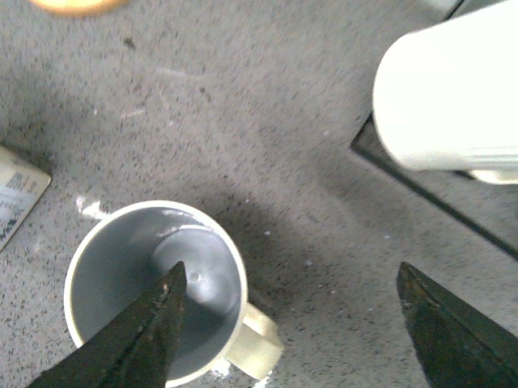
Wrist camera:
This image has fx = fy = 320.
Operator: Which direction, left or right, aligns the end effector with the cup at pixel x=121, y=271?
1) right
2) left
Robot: 2
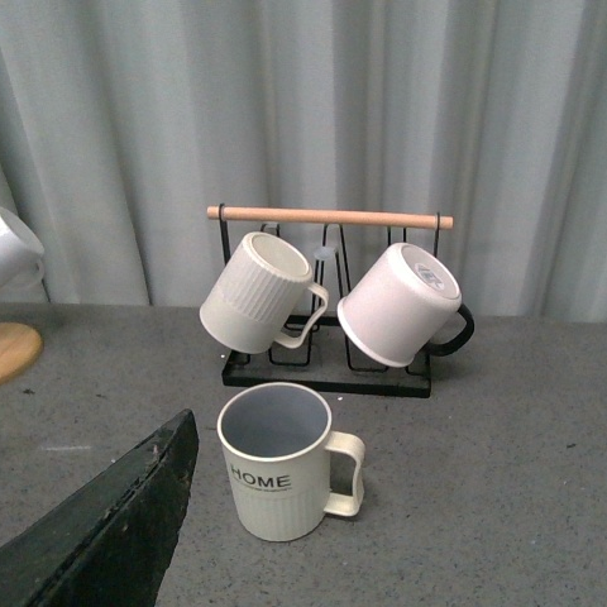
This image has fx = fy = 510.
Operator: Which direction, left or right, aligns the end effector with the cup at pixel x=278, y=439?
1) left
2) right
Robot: 1
